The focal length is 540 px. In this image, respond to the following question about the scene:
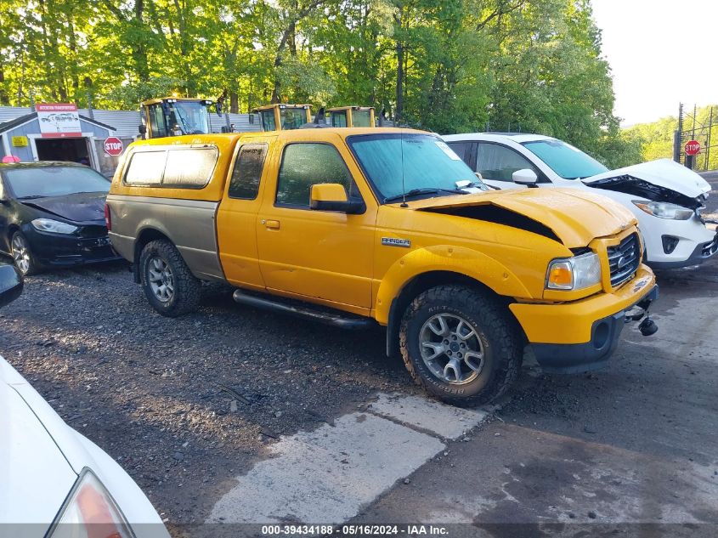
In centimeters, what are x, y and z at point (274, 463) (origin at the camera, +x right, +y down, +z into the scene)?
(-51, 117, 325)

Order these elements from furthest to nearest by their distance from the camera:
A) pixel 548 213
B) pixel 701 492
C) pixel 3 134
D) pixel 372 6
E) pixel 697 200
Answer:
1. pixel 372 6
2. pixel 3 134
3. pixel 697 200
4. pixel 548 213
5. pixel 701 492

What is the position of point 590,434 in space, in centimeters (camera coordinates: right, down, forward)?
(150, 107, 349)

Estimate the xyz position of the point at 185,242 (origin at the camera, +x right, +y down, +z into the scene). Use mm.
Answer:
(-1808, -275, 5633)

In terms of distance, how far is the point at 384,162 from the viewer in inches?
176

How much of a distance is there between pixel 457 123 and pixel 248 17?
1302cm

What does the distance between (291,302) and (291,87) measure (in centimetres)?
2751

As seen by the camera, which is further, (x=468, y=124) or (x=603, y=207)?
(x=468, y=124)

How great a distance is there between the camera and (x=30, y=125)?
20.4 m

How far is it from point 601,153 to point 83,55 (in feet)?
108

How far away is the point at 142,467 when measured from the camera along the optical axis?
3.24m

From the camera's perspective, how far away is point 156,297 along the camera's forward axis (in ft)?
20.1

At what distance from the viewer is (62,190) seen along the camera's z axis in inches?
340

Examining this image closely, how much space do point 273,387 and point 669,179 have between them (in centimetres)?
525

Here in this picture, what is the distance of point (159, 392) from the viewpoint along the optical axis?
4242 mm

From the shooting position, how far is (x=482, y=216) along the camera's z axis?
376 cm

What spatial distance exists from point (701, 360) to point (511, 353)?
2061 millimetres

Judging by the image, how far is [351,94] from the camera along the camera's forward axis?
31.9m

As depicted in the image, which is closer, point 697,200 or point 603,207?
point 603,207

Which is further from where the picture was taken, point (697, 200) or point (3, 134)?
point (3, 134)

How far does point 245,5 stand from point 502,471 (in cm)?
3175

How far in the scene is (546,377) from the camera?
4367mm

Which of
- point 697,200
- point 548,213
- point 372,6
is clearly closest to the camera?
point 548,213
